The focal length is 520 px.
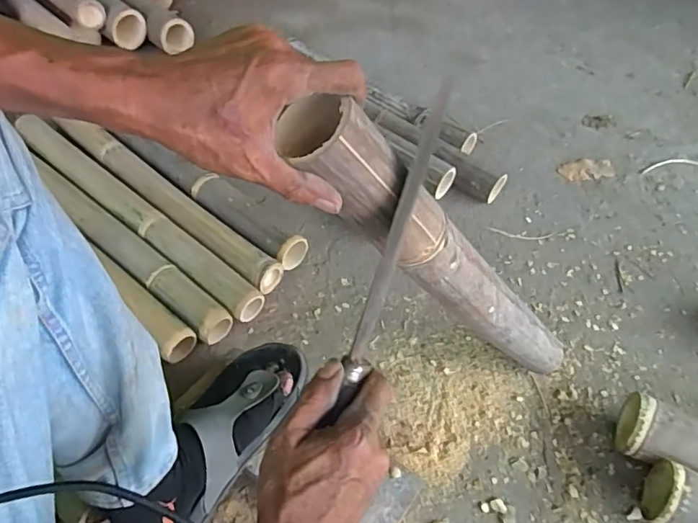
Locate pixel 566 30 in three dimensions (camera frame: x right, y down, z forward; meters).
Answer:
(0.642, -0.683, 1.551)

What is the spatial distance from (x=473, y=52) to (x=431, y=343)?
37.84 inches

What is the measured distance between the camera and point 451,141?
3.583ft

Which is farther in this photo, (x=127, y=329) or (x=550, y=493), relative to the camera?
(x=550, y=493)

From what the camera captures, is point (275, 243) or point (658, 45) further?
point (658, 45)

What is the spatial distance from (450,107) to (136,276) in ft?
2.759

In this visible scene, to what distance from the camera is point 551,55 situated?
1.469 m

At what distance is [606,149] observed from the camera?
3.944 feet

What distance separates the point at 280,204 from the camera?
100.9cm

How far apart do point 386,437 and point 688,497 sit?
37.4 cm

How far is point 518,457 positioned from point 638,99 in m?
1.055

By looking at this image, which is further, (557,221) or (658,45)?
(658,45)

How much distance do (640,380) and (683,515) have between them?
0.786ft

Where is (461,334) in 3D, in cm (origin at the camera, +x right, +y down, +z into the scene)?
(18.4, 12.0, 86.0)

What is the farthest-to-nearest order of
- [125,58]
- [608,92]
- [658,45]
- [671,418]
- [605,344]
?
[658,45]
[608,92]
[605,344]
[671,418]
[125,58]

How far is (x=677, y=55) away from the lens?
1.508 m

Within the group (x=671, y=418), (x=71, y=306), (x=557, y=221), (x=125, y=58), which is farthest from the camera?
(x=557, y=221)

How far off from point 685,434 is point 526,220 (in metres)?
0.479

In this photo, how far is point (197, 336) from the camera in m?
0.793

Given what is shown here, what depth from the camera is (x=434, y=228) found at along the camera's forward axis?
433 millimetres

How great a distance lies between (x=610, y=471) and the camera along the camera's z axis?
74.3 centimetres

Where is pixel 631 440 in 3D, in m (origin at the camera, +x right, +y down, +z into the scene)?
(0.381, 0.242, 0.708)

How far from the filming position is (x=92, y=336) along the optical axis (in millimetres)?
482
